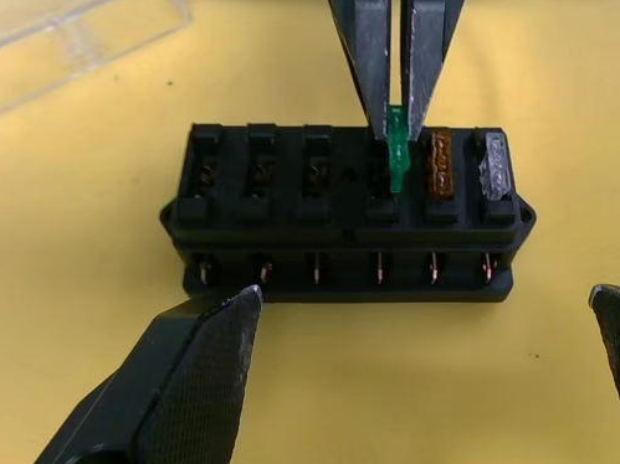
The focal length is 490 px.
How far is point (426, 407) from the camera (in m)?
0.132
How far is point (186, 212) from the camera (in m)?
0.119
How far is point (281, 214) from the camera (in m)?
0.122
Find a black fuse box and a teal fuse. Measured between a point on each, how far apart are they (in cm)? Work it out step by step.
Black fuse box: pixel (286, 209), depth ≈ 12.3 cm
Teal fuse: pixel (396, 116), depth ≈ 11.7 cm
Gap across the image ≈ 3.5 cm
Depth gap = 12.3 − 11.7 = 0.6 cm
Distance = √(gap across the image² + depth gap²) = √(3.5² + 0.6²) = 3.6 cm
